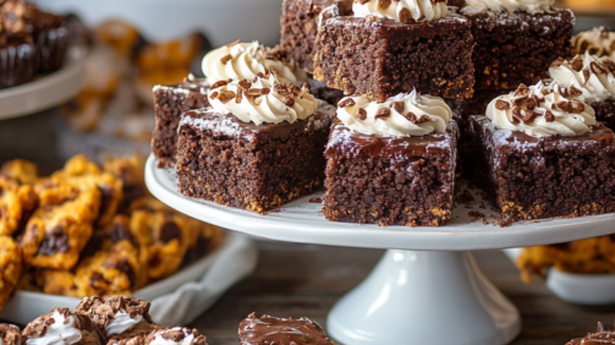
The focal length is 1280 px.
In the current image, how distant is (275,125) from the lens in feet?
8.82

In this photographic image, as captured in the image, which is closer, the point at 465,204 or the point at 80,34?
the point at 465,204

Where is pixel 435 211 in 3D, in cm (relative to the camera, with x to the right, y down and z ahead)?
(26, 8, 261)

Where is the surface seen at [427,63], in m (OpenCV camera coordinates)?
(0.25, -0.23, 2.70)

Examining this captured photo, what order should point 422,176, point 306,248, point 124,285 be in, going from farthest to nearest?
1. point 306,248
2. point 124,285
3. point 422,176

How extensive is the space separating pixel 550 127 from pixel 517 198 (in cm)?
16

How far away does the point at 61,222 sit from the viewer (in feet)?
10.2

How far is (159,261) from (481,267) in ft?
3.04

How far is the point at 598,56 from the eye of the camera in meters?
2.90

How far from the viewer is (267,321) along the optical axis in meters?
2.80

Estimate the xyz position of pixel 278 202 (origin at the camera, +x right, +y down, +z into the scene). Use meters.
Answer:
(-0.06, 0.06, 2.74)

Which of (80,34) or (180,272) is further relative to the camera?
(80,34)

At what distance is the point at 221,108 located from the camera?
2.75m

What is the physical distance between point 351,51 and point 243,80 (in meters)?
0.24

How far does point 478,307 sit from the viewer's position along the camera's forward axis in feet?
9.96

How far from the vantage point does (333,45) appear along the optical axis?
274 centimetres

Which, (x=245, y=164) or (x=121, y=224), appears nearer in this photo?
(x=245, y=164)

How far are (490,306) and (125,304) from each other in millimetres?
907

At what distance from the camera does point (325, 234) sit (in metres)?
2.57

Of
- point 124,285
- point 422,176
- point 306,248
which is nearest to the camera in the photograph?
point 422,176

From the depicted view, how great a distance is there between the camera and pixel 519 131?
263 cm

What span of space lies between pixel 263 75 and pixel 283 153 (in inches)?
8.7

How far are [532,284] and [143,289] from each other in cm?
104
